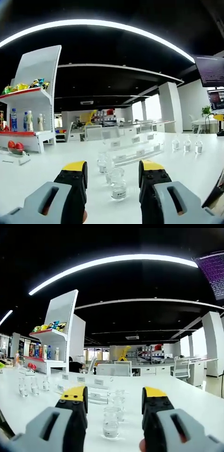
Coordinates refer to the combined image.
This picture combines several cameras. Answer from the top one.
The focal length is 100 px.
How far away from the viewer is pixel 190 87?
3.861 m

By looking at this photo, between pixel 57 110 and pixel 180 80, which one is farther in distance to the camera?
pixel 57 110

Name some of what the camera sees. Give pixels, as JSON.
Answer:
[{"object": "clear reagent rack", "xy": [132, 150]}, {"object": "white table", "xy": [29, 179]}]

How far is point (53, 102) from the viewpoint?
96.8 centimetres

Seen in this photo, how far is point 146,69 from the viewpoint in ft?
10.689

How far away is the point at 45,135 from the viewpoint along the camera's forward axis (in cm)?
71.2

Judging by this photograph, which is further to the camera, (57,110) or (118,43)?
(57,110)

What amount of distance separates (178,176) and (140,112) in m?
5.620

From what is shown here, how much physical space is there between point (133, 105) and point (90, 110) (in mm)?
2698

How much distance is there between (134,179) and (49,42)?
285.2 cm

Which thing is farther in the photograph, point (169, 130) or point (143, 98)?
point (143, 98)

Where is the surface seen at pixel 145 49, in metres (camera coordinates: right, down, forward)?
(0.972, -1.818, 2.316)

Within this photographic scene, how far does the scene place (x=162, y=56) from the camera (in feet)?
8.339

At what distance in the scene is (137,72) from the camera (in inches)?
138.25

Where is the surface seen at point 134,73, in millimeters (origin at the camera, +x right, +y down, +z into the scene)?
(881, -1507, 3589)

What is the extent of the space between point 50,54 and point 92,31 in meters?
1.295

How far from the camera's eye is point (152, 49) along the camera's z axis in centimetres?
231.2

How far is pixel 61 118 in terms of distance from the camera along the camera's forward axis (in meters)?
5.535
